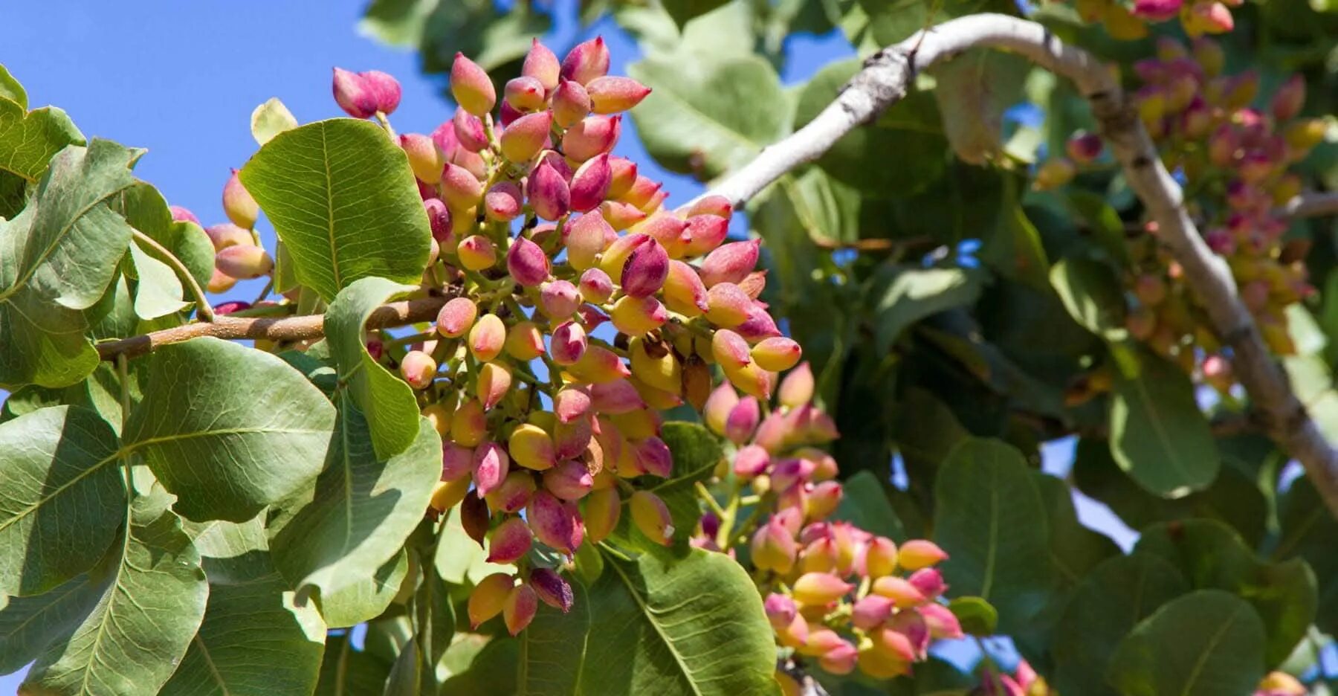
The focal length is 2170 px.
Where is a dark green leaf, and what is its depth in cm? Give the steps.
Position in the image: (354, 508)
Edges: (289, 581), (430, 423)
Apparent size = √((430 − 289)² + (581 − 423)²) = 212 px
Physical size ≈ 6.5 cm
Distance = focal length × physical size / apparent size = 2170 × 6.5 / 212 = 66.5 cm
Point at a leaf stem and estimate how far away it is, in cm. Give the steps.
Position in the image: (181, 272)
Edges: (138, 230), (213, 319)
Apparent size = √((213 − 138)² + (319 − 230)²) = 116 px
Physical size ≈ 3.9 cm
Distance = focal length × physical size / apparent size = 2170 × 3.9 / 116 = 73.0 cm
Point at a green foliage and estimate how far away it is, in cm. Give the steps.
Position in the image: (340, 204)
Edges: (273, 138), (418, 279)
Apparent size = √((418 − 273)² + (279 − 138)²) = 202 px
Physical size ≈ 6.7 cm
Distance = focal length × physical size / apparent size = 2170 × 6.7 / 202 = 72.0 cm
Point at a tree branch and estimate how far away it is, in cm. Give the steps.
Position in the image: (270, 328)
Edges: (97, 347), (450, 296)
Apparent size = √((450 − 97)² + (347 − 296)²) = 357 px
Physical size ≈ 12.0 cm
Distance = focal length × physical size / apparent size = 2170 × 12.0 / 357 = 72.9 cm
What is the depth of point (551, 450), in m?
0.73
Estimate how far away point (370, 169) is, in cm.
72.4
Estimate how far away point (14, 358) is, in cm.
71.0
